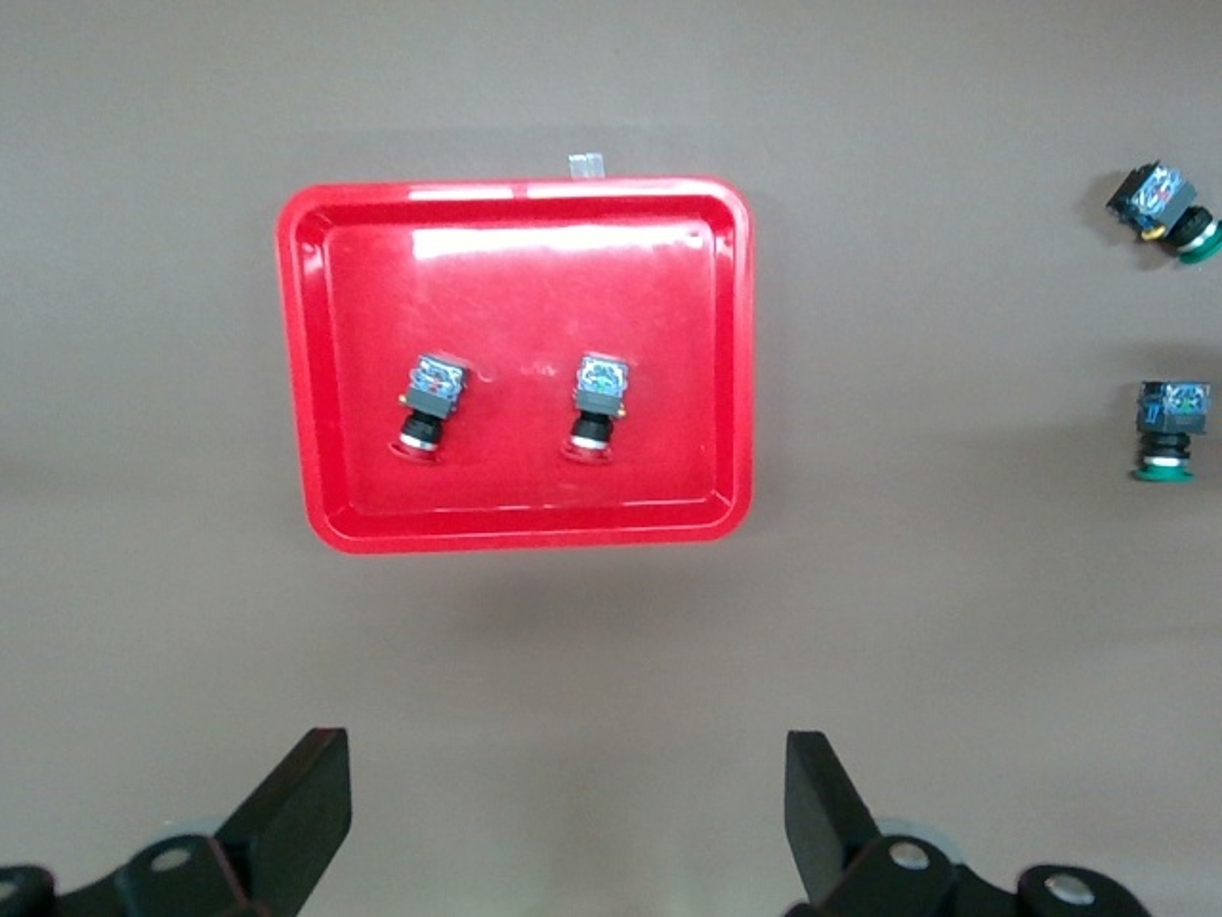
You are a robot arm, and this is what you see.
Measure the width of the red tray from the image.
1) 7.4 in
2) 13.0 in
2

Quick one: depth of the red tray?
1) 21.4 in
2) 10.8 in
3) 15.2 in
1

